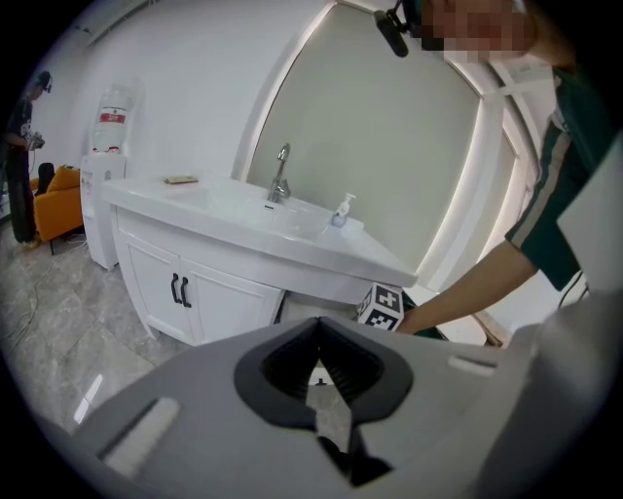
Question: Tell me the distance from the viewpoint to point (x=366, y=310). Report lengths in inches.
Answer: 9.4 in

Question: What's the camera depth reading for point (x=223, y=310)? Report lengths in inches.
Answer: 15.1 in

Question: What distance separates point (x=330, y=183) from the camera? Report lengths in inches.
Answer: 34.2 in

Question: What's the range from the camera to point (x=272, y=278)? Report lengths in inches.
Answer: 13.6 in

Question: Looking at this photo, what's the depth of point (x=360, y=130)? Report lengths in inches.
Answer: 29.2 in

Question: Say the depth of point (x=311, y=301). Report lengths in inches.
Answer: 18.5 in

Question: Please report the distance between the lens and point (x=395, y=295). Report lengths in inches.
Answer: 10.0 in

